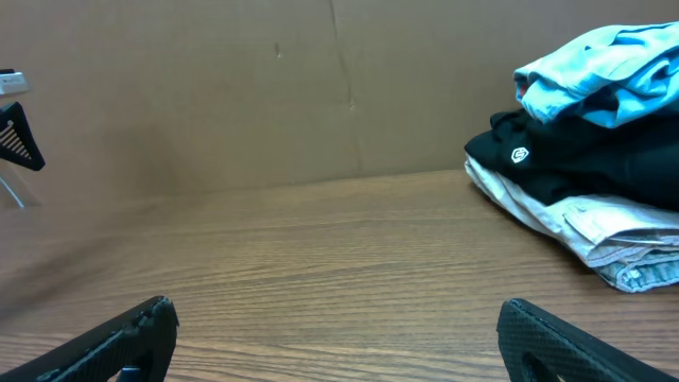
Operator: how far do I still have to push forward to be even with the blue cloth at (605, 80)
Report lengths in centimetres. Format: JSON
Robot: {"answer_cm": 22.6}
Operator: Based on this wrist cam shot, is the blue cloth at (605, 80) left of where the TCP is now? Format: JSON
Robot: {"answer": false}
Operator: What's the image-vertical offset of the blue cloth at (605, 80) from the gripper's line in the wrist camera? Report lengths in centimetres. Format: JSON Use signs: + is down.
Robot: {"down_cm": -3.6}
